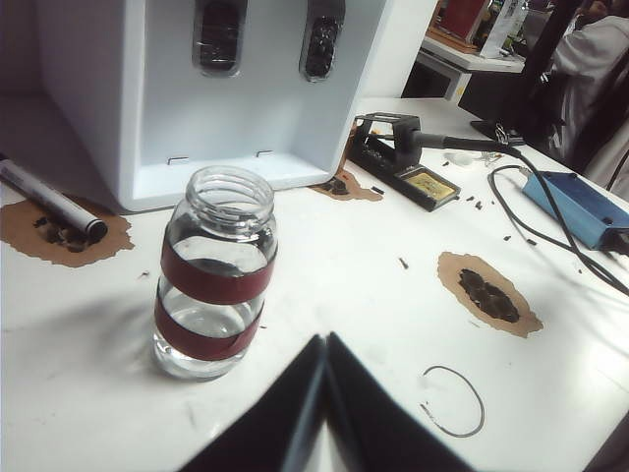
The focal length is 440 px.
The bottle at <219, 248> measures 6.5 cm across.
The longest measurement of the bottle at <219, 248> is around 14.8 cm.
